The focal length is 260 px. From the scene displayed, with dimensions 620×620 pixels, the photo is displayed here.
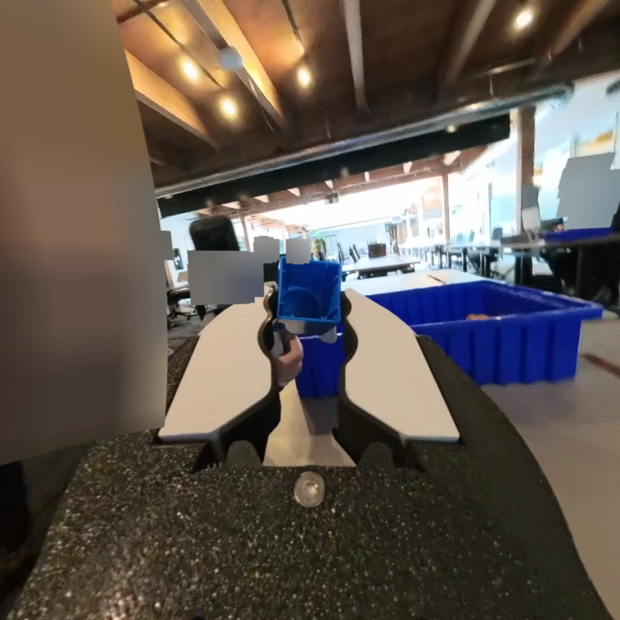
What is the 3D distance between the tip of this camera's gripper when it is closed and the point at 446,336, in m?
0.281

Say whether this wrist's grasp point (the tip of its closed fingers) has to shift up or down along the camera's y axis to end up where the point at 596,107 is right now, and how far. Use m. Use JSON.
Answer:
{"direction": "up", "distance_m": 3.251}

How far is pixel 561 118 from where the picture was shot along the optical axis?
4805 mm

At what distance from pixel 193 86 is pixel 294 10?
5.399 feet

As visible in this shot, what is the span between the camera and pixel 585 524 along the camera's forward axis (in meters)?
0.185

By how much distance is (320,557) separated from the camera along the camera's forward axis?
0.133ft

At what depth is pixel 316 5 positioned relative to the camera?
2684 millimetres

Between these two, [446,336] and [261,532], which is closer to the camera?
[261,532]

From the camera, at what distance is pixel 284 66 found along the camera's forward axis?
3432 mm

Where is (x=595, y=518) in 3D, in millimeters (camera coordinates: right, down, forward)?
(206, 151, 188)

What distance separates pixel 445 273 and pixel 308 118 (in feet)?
14.249

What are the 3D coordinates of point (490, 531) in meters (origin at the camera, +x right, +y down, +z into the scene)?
(0.030, 0.037, 0.043)

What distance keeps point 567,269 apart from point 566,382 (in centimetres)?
353.2

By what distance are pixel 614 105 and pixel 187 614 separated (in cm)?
684.1

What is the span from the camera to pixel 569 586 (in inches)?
1.60

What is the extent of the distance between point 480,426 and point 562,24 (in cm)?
544.1

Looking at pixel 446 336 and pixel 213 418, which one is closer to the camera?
pixel 213 418

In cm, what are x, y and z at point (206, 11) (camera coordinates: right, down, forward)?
(-89.2, -257.5, 224.1)

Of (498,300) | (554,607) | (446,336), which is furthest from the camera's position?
(498,300)

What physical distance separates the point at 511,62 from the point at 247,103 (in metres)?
3.921

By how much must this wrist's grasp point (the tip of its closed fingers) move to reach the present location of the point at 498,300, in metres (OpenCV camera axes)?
(0.371, -0.008, 0.370)

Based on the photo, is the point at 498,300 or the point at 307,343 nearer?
the point at 307,343

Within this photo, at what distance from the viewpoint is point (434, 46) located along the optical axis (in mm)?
3453

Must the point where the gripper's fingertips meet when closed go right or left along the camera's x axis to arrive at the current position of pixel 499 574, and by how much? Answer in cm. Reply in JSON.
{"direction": "right", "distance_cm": 2.9}

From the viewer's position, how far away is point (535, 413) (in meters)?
0.300

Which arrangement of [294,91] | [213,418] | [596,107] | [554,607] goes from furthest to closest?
[596,107] → [294,91] → [213,418] → [554,607]

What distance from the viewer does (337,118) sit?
4.410 m
